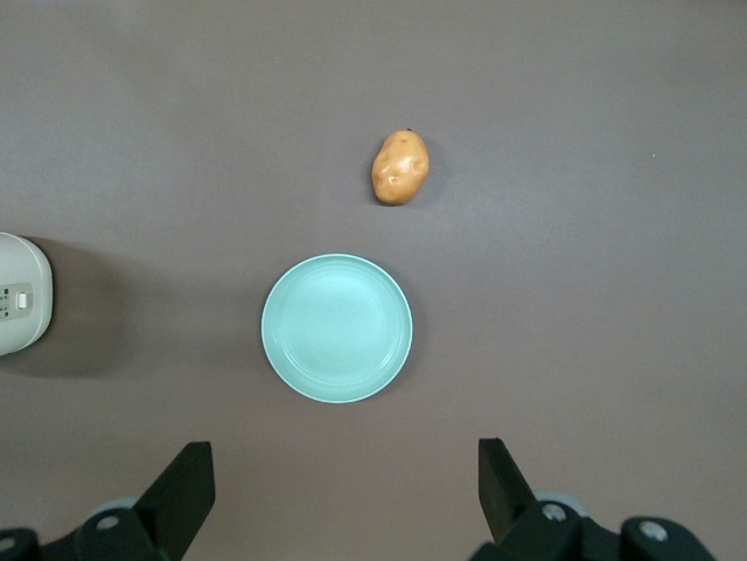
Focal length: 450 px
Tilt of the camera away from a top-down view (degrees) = 5°
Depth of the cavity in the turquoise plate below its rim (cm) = 1.4 cm
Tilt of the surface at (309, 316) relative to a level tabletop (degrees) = 2°
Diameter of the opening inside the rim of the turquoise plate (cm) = 18.5 cm
